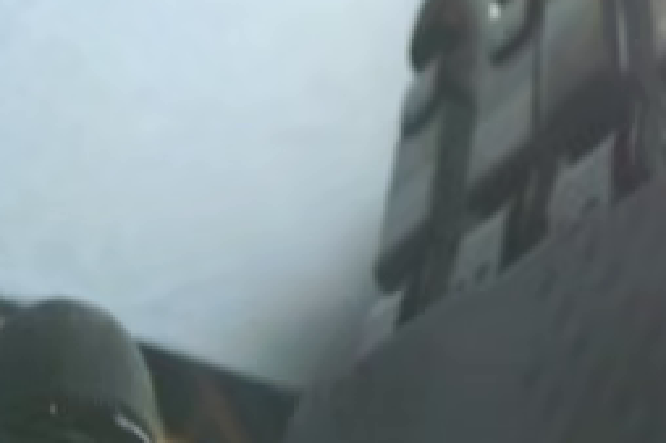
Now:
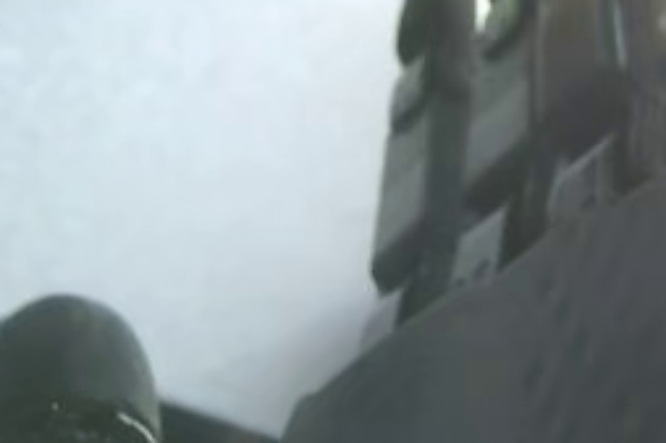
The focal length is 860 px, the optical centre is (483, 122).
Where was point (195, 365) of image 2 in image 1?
[137, 293]
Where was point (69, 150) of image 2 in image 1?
out of view
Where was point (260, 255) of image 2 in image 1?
[192, 170]
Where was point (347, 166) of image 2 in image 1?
[271, 75]
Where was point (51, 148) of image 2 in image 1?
out of view
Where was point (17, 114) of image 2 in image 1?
out of view
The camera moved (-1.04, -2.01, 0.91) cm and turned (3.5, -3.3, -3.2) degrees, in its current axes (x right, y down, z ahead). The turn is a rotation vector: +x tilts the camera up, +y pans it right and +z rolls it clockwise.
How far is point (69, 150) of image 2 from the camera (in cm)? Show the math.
Match in image 1: out of view, so can't triangulate
Estimated depth ≈ 28.3 cm
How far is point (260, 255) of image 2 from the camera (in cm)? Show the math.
Match in image 1: (192, 170)
Lens distortion: small
Corrected for the turn = (192, 170) rotated by (-3.5, 3.3, 3.2) degrees = (241, 207)
Disparity in y = 207 − 255 = -48 px
Pixels from centre = 207 − 122 = 85 px
Depth = (focal length × move down − pixels from centre × move ahead) ÷ disparity = (860 × (-2.01) − 85 × 0.91) ÷ (-48) = (-1728.6 − 77.35) ÷ (-48) = -1805.95 ÷ (-48) = 37.6 cm
